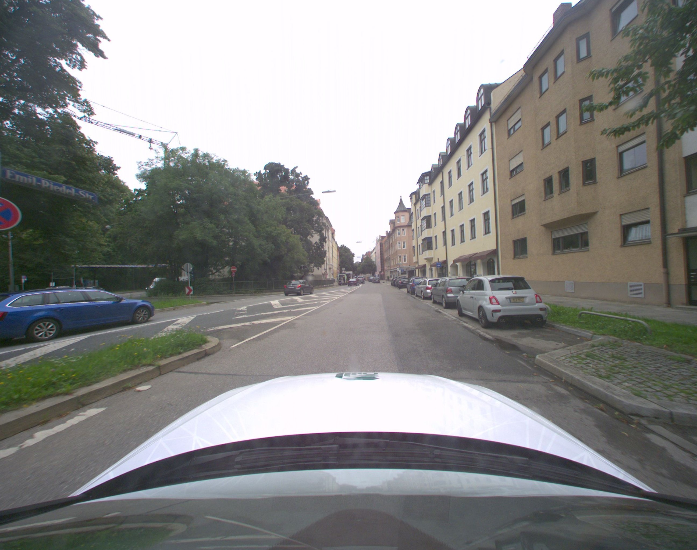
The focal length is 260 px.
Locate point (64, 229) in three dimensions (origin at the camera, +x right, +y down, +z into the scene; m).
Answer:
(-13.17, -2.00, 11.91)

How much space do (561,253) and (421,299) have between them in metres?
7.95

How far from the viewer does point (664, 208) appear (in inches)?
354

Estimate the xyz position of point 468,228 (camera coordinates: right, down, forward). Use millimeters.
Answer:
(11308, -4373, 25679)

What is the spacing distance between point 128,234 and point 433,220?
1440 inches

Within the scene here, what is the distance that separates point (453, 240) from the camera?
30429 millimetres

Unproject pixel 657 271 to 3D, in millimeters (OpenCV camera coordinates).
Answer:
(10875, -72, 9330)

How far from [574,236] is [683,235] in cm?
765

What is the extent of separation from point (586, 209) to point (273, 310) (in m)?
15.2

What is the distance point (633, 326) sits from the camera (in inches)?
208

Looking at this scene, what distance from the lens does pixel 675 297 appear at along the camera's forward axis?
881 cm

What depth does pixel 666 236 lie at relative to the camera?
8724mm

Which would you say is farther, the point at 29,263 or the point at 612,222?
the point at 29,263

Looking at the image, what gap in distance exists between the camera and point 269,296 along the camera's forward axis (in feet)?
78.7

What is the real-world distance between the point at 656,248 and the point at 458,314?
7.32 meters

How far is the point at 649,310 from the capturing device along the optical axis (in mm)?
8469

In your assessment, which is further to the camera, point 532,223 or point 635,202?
point 532,223

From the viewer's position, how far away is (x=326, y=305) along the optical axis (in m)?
14.6

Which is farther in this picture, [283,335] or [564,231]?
[564,231]

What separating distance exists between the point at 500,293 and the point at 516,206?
13928mm

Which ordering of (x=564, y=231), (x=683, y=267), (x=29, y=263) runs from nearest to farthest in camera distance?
(x=683, y=267)
(x=564, y=231)
(x=29, y=263)

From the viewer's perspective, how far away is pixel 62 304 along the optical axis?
7.87 meters

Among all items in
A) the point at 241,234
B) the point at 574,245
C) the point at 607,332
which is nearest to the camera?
the point at 607,332
